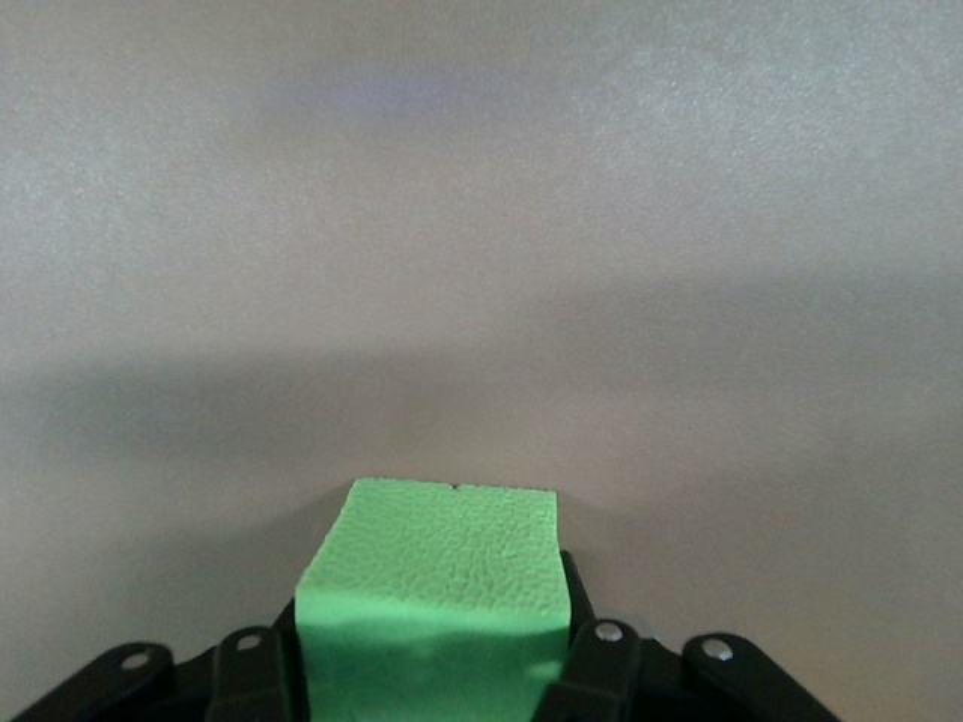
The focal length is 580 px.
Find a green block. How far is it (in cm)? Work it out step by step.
Pixel: (432, 593)
Opposite edges: (295, 600), (568, 600)
Size in the image = 568 − 295 = 273 px
True size ≈ 5.5 cm
Distance = focal length × true size / size in the image = 580 × 5.5 / 273 = 11.7 cm
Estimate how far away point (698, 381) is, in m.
0.17
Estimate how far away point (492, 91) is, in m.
0.15
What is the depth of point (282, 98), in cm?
15.5
